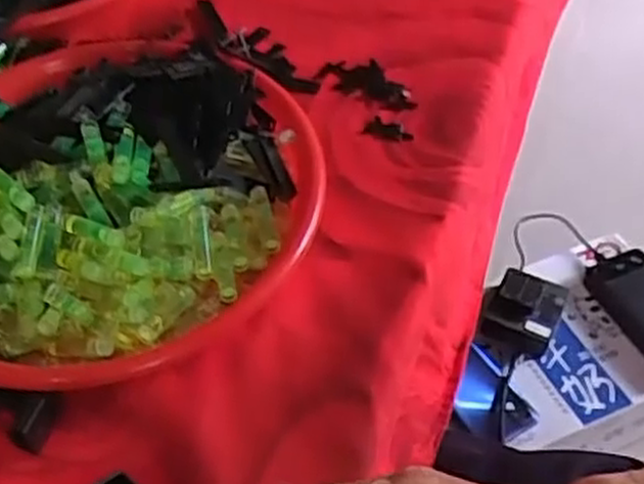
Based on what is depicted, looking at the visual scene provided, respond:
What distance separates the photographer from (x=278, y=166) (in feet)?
1.527

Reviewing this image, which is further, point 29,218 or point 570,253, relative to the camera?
point 570,253

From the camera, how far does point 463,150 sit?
50.3 centimetres

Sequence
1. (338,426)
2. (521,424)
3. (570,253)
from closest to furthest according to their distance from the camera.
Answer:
(338,426), (521,424), (570,253)

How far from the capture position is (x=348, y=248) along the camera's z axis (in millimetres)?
452

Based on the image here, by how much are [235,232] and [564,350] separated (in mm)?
542

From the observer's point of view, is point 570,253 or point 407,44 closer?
point 407,44

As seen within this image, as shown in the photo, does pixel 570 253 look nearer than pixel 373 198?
No

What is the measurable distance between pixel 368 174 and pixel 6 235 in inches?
8.16

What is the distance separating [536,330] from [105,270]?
57.2 cm

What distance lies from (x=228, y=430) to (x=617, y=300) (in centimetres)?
63.8

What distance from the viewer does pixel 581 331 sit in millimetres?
900

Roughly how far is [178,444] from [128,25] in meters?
0.330

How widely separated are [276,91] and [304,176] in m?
0.066

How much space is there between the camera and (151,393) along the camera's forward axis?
1.297 feet

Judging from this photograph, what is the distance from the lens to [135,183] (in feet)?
1.416

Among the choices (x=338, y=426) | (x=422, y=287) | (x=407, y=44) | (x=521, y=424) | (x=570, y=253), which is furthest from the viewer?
(x=570, y=253)

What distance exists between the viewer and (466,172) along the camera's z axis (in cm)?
49.7

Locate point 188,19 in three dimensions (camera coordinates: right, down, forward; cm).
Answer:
(-9.6, -15.9, 59.4)

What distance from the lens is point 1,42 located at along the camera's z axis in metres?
0.557

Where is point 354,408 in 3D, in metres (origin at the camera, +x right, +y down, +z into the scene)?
(0.016, 0.081, 0.394)

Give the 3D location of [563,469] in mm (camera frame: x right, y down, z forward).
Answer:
(142, 133, 482)

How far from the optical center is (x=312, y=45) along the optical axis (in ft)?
1.899
